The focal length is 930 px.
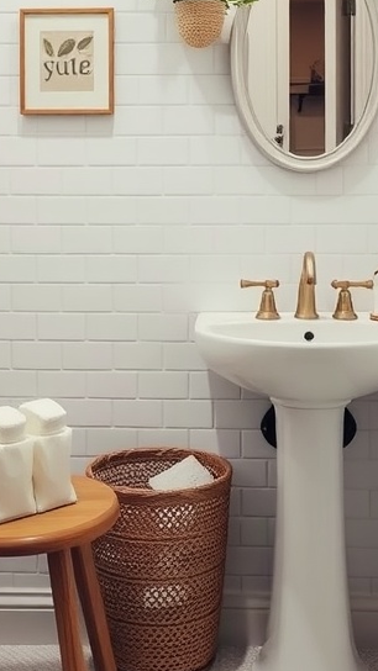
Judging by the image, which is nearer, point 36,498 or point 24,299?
point 36,498

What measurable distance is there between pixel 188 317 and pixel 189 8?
0.83 meters

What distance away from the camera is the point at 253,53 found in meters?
2.46

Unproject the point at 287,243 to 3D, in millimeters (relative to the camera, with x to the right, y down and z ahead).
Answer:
(269, -253, 2544)

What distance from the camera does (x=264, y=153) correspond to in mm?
2494

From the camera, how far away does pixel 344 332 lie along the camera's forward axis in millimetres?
2404

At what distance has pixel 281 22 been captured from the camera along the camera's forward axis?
2.45m

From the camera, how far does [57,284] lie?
8.41 feet

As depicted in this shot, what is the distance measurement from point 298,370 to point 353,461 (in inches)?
25.2

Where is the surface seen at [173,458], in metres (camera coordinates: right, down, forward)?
(-0.04, 0.33, 2.59)

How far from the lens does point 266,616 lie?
104 inches

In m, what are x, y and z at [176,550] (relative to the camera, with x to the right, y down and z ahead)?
(-0.03, 0.52, 2.32)

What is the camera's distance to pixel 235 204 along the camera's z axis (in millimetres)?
2530

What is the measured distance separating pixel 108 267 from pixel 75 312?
0.16m

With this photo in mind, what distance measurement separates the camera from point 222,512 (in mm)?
2407

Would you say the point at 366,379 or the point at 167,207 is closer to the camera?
the point at 366,379

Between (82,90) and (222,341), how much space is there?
0.83 meters

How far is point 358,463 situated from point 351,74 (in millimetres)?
1061

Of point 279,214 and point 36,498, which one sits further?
point 279,214

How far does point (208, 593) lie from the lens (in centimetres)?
241

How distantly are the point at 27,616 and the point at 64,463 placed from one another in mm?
747
